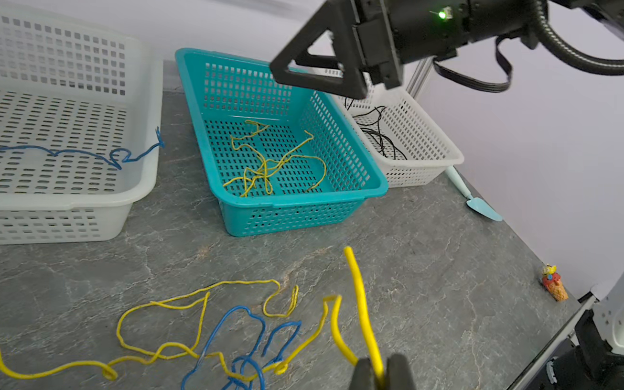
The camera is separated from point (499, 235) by 0.688 metres.
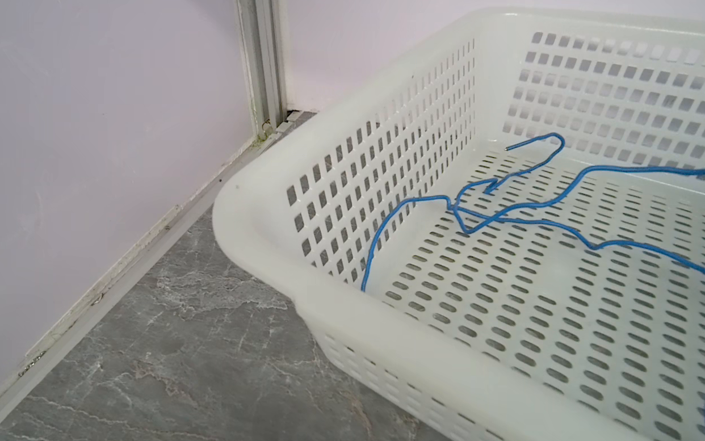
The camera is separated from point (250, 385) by 0.201 metres.
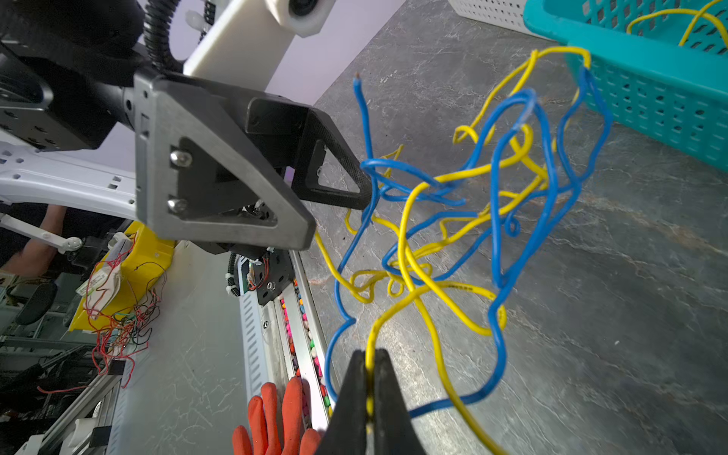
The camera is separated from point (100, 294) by 0.583 metres.
